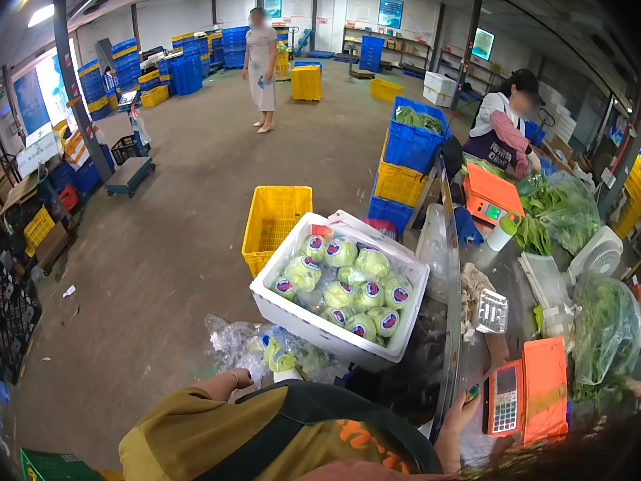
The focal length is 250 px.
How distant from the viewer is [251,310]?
141.0 cm

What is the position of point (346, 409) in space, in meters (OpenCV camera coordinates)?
(0.036, 0.218, 0.261)

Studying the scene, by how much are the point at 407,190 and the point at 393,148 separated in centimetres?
33.0

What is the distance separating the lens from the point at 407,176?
1471 millimetres

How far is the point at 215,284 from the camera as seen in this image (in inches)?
59.80

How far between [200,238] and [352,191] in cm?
132.6

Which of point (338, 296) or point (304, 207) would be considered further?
point (304, 207)

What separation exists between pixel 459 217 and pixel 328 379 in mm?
873

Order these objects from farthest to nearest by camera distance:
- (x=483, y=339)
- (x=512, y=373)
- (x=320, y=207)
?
(x=320, y=207) > (x=483, y=339) > (x=512, y=373)

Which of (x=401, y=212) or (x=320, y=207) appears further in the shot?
(x=320, y=207)

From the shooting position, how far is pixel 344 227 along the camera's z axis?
3.425 feet

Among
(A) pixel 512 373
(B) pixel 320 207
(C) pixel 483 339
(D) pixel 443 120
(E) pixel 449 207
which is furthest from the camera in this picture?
(B) pixel 320 207

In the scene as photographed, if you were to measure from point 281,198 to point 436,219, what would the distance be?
106.1cm

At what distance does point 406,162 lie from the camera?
4.611 feet

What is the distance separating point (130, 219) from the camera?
1737mm

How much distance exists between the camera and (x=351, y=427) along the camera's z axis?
0.796ft

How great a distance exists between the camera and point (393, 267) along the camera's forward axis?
1.000 metres

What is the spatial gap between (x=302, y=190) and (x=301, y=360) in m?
1.105

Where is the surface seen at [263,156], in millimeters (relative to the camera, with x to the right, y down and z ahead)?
(-607, -907, 2483)

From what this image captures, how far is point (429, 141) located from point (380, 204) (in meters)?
0.600

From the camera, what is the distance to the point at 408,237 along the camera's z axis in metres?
1.714

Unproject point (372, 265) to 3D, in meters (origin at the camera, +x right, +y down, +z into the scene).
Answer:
(0.202, 0.098, 0.943)
